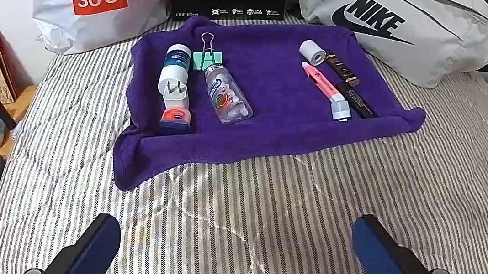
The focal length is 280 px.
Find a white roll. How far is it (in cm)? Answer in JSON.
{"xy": [310, 49], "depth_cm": 39.7}
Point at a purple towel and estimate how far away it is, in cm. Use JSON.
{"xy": [292, 113], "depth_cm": 35.0}
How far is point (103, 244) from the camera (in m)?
0.088
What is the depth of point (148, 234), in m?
0.258
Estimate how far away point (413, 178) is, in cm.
30.2
